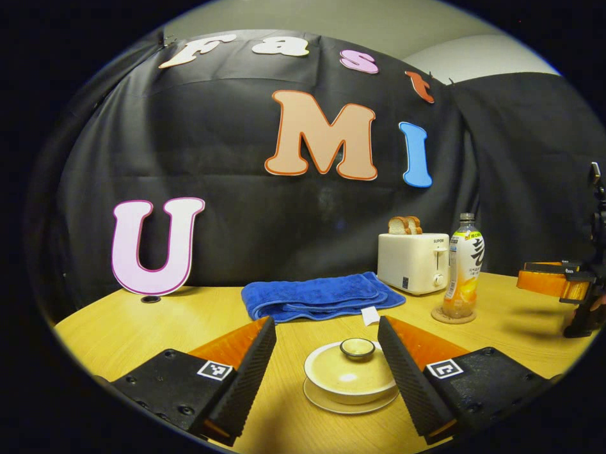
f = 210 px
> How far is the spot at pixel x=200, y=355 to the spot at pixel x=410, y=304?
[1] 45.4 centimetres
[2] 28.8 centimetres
[1]
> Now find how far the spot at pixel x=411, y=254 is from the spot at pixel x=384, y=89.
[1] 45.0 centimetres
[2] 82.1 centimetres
[2]
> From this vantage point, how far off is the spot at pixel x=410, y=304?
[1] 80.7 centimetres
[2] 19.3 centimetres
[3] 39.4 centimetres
[3]
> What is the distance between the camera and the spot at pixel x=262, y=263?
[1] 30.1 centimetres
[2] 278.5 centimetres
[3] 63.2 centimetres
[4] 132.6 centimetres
[3]
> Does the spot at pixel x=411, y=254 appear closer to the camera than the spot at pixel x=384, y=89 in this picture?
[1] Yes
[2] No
[1]
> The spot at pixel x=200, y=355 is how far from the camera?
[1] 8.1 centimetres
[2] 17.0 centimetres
[1]
